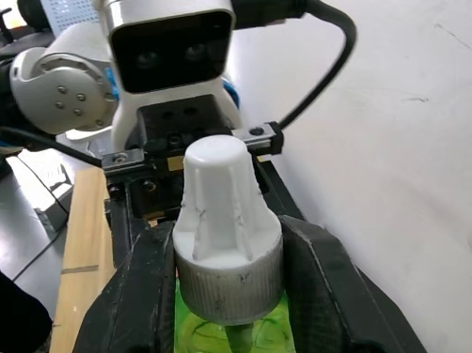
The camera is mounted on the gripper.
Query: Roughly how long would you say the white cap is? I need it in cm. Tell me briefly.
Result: I'd put the white cap at 4.6 cm.
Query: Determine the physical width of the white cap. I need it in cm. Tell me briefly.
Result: I'd say 2.6 cm.
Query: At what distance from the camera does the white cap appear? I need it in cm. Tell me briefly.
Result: I'd say 8.2 cm.
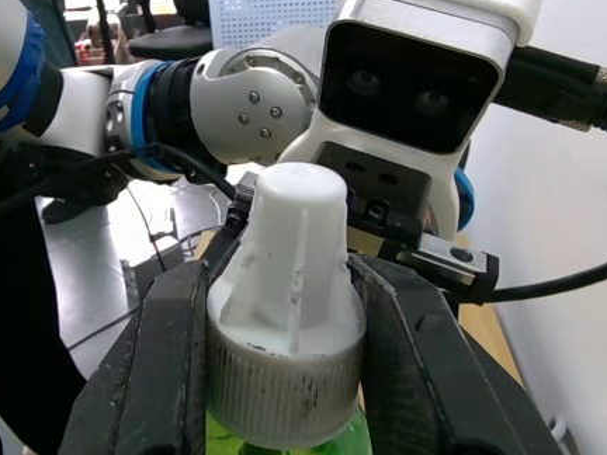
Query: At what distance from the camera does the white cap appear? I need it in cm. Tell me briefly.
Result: I'd say 8.3 cm.
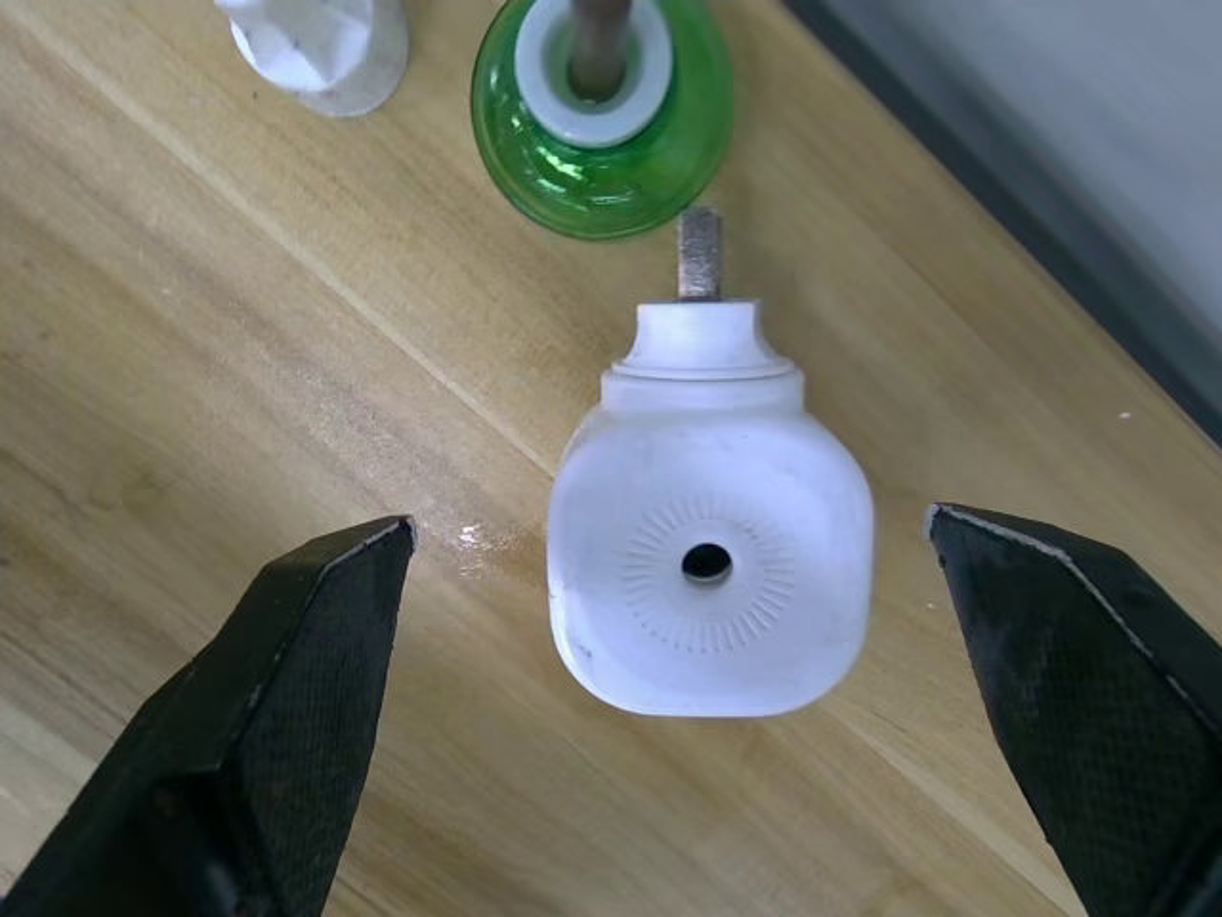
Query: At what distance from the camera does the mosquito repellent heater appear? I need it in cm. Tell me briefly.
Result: I'd say 11.1 cm.
